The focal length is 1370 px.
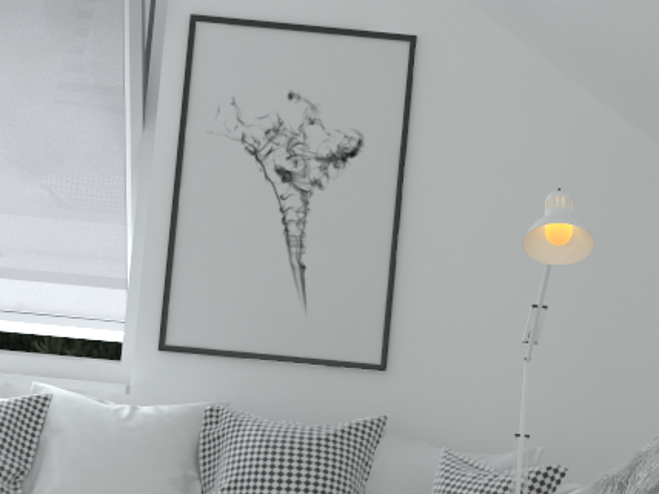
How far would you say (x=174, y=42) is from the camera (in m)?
4.45

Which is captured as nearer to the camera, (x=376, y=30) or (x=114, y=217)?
(x=376, y=30)

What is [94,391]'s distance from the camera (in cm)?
433

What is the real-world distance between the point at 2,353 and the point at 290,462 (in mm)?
1263

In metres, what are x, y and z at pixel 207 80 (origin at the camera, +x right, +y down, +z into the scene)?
(-0.38, -0.52, 4.43)

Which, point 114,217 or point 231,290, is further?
point 114,217

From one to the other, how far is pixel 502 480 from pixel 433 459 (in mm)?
426

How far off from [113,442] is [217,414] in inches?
12.5

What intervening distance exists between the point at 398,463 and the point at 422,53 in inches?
54.0

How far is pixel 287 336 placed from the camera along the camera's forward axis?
432 centimetres

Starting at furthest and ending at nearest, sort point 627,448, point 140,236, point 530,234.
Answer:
point 140,236 → point 627,448 → point 530,234

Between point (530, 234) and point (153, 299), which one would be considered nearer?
point (530, 234)

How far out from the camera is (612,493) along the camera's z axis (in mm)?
2585

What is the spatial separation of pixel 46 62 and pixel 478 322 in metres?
1.62

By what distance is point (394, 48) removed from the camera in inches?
174

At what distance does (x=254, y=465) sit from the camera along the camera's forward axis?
3743 mm

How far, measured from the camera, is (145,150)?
15.0ft

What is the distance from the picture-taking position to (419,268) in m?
4.33

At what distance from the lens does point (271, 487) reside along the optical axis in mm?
3685

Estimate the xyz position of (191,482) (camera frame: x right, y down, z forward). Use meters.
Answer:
(-0.39, 0.66, 3.84)

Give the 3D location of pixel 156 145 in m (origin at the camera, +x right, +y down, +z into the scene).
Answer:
(-0.55, -0.32, 4.42)

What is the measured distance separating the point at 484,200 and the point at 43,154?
1481 millimetres

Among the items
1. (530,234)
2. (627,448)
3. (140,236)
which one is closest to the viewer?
(530,234)
